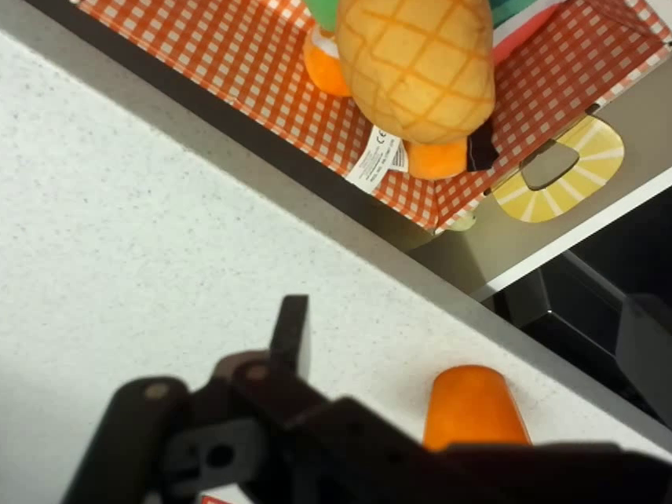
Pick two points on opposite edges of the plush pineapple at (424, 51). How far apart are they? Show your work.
True size ≈ 7.2 cm
Endpoints: (339, 51), (491, 51)
Apparent size = 491 - 339 = 152 px
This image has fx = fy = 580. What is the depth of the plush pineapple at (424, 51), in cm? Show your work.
Depth = focal length × true size / apparent size = 580 × 7.2 / 152 = 27.5 cm
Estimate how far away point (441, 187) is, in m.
0.391
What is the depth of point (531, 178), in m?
0.353
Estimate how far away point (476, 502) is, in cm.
7.4
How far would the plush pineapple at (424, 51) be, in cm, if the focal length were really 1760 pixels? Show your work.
Depth = focal length × true size / apparent size = 1760 × 7.2 / 152 = 83.4 cm
